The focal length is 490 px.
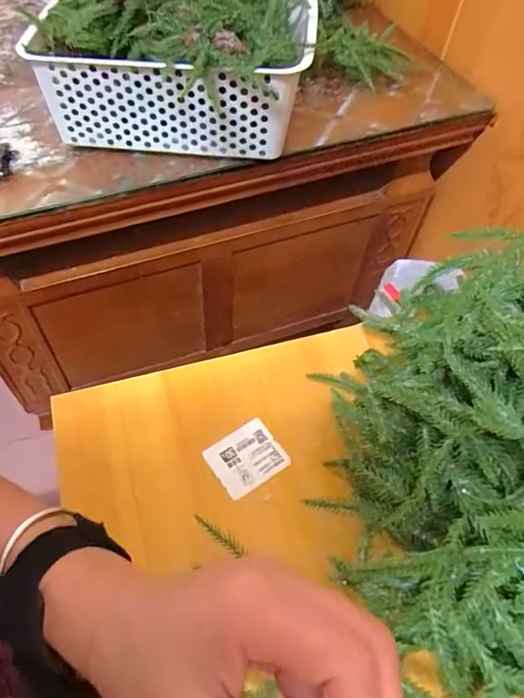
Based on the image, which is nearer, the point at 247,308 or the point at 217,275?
the point at 217,275

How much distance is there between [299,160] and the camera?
24.73 inches

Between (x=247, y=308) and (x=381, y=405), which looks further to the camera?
(x=247, y=308)

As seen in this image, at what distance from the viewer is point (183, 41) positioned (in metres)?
0.47

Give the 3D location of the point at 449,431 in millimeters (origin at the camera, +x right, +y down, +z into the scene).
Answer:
(124, 54, 351)

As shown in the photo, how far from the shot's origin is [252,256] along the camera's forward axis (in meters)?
0.78

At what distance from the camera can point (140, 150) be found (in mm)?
587

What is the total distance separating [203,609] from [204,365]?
12.11 inches

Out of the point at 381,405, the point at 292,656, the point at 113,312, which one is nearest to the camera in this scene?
the point at 292,656

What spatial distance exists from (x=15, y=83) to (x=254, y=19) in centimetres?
40.6

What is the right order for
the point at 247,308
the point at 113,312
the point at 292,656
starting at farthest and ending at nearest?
the point at 247,308 > the point at 113,312 > the point at 292,656

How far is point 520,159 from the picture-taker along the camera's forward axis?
2.252 ft

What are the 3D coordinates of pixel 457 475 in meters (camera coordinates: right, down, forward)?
(0.126, 0.082, 0.346)

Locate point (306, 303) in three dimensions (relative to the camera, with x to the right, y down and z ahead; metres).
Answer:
(0.076, -0.088, 0.918)

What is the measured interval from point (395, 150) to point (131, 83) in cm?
36.3

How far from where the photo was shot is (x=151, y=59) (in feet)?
1.58

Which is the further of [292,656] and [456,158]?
[456,158]

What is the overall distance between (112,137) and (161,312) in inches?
11.76

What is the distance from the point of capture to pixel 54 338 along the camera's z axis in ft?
2.44

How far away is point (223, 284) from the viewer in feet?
2.62

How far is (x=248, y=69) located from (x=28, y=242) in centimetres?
31.4

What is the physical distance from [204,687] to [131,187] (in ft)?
1.68

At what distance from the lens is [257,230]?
74.2 cm
